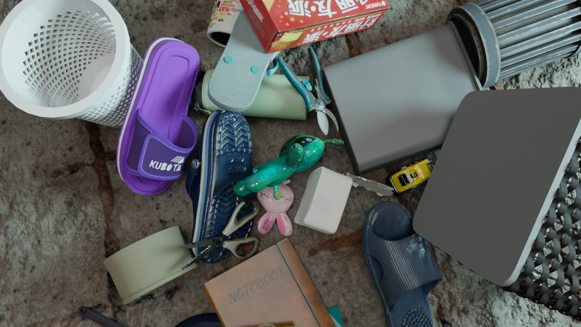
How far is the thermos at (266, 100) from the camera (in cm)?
72.3
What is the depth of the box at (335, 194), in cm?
67.7
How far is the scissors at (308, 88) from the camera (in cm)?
67.1
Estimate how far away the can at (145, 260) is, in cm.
66.7
